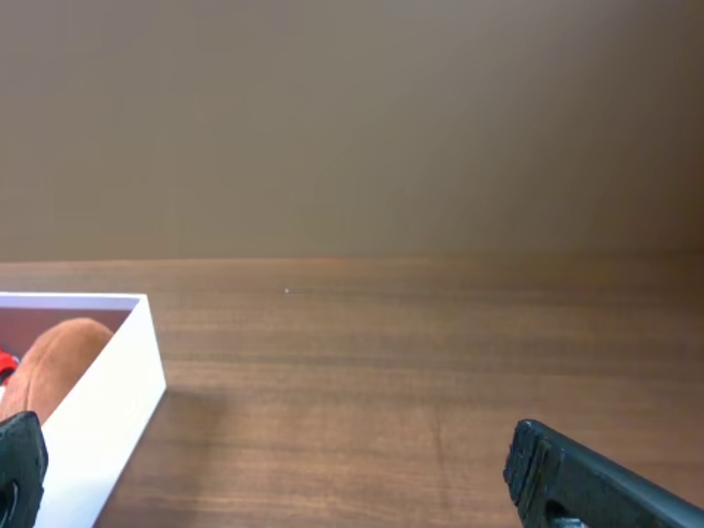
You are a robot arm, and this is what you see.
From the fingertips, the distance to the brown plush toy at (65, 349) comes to 26 centimetres.
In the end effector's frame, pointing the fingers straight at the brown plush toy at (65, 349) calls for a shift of 15 centimetres to the left and 11 centimetres down.
